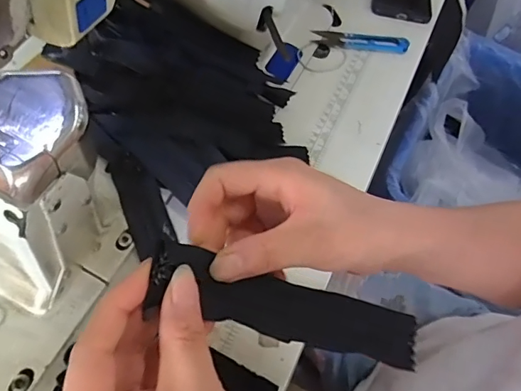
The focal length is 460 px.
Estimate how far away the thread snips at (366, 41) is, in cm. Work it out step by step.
Endpoints: (312, 32), (409, 42)
True size ≈ 11.8 cm
Size in pixels = √((409 − 312)² + (42 − 32)²) = 98 px
Depth = focal length × true size / size in pixels = 460 × 11.8 / 98 = 55.4 cm
